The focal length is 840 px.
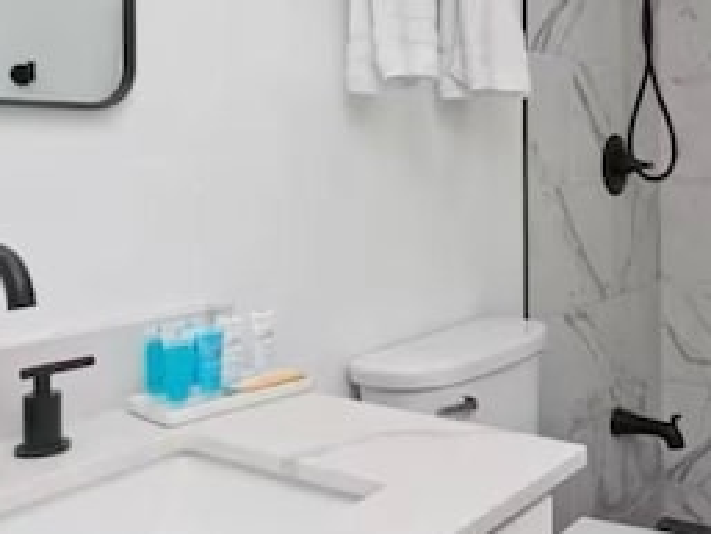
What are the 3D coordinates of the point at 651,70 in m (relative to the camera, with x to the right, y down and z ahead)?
(0.87, -0.58, 2.31)

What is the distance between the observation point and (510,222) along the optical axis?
6.15ft

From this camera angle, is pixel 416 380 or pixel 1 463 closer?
pixel 1 463

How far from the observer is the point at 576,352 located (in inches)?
83.3

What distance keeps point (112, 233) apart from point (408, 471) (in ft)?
1.64

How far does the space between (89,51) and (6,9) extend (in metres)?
0.10

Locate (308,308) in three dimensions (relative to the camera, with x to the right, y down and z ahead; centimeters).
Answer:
(-7, 6, 143)

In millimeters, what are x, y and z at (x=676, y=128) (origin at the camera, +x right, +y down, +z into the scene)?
(974, -418, 2402)

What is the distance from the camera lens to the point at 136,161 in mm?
1196

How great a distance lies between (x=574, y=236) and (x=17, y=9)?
4.60ft

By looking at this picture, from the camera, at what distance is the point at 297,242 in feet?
4.61

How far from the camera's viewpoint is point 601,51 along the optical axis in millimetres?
2183

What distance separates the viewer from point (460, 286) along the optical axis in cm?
174

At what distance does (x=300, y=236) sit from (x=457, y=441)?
49 cm

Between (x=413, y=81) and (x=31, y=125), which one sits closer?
(x=31, y=125)

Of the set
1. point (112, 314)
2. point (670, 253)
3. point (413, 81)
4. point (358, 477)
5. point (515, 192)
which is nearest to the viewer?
point (358, 477)

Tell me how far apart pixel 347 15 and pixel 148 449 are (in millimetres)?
751

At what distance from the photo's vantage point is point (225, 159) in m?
1.29

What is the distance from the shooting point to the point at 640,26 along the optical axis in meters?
2.33

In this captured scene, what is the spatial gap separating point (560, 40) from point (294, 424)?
4.25 feet

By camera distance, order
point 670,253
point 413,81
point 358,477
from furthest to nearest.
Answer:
point 670,253, point 413,81, point 358,477

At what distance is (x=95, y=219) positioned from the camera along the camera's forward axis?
3.79ft
